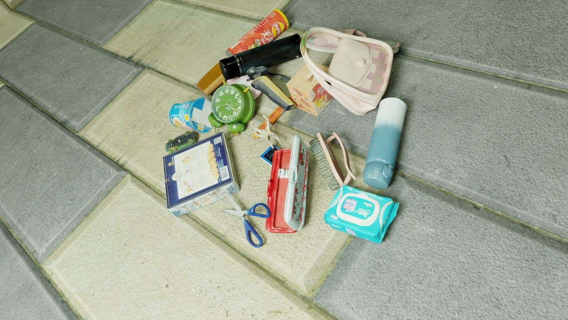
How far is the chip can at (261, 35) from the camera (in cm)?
127.8
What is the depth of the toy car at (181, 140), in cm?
113.9
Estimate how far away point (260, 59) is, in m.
1.146
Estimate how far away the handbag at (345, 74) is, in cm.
99.2
